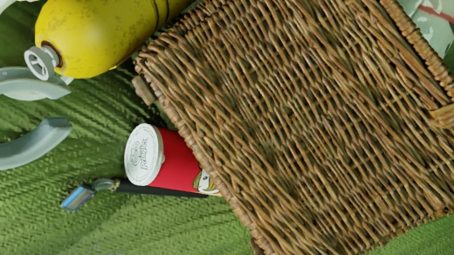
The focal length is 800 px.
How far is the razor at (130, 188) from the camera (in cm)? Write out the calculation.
Opposite edges: (61, 207), (199, 193)
True span parallel to the image plane ≈ 12.1 cm
Apparent span = √((199 − 61)² + (207 − 193)²) = 139 px
Distance from the camera = focal length × true span / apparent span = 800 × 12.1 / 139 = 69.6 cm
